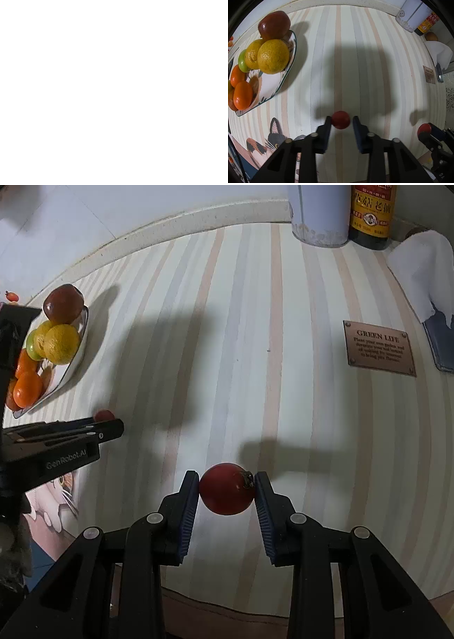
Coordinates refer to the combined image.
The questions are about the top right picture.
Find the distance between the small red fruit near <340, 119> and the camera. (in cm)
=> 11.6 centimeters.
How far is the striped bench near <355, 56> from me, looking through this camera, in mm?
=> 146 millimeters.
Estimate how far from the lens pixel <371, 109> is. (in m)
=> 0.141 meters.
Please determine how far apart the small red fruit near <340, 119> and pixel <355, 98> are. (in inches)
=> 1.8 inches.
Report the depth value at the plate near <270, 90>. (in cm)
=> 12.0 centimeters.
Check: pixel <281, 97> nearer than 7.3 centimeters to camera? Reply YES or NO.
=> NO.
